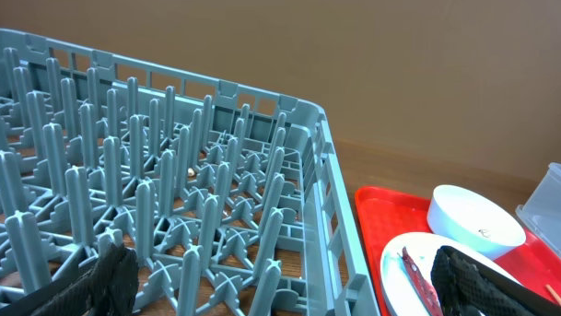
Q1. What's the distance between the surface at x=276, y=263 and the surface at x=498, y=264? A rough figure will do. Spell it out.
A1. Three hundred sixty-three millimetres

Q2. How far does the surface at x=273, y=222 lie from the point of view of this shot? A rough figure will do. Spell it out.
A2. Two hundred thirty-eight millimetres

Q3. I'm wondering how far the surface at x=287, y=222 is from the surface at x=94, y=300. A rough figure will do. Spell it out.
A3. Two hundred seventy-six millimetres

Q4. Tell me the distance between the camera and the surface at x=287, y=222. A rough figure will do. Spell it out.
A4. Three hundred forty-four millimetres

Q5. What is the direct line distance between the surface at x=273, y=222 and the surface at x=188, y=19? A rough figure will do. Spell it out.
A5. Four hundred fifty millimetres

